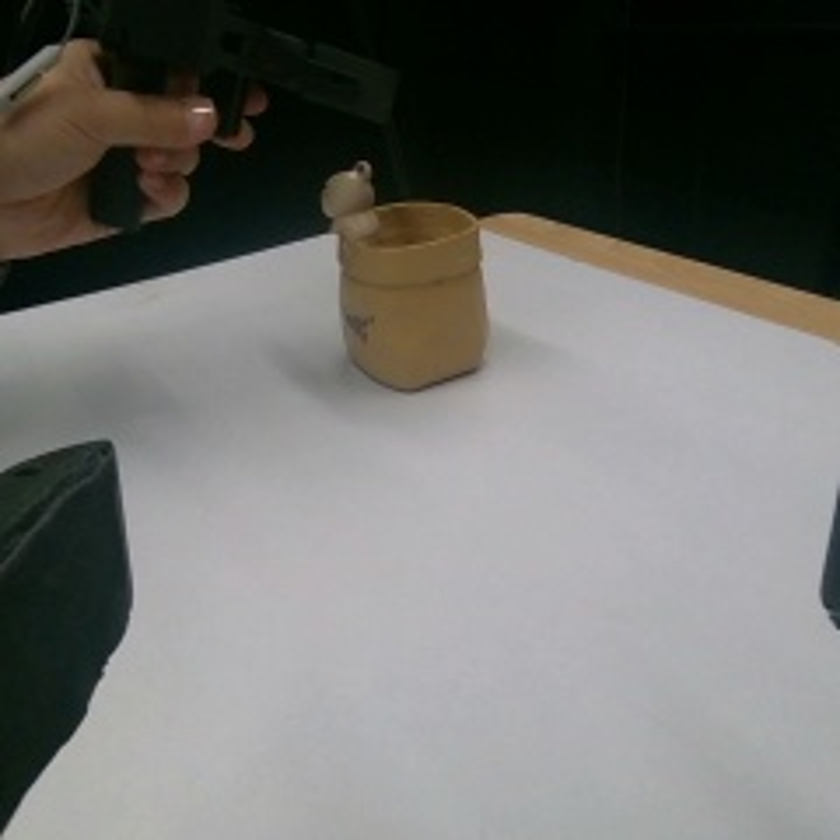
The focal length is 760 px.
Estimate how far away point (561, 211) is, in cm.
143.4
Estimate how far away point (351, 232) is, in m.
0.381
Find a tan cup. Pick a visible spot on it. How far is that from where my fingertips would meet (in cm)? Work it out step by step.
Where the fingertips would meet: at (464, 464), depth ≈ 11.2 cm
Tan cup: at (414, 302), depth ≈ 36.7 cm
Ahead = object depth − fingertip depth = 36.7 − 11.2 = 25.5 cm
Right of the fingertips ≈ -0.4 cm
Down from the fingertips ≈ -6.3 cm
Total distance = √(ahead² + right² + down²) = √(25.5² + (-0.4)² + (-6.3)²) = 26.3 cm
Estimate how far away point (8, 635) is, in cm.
6.7
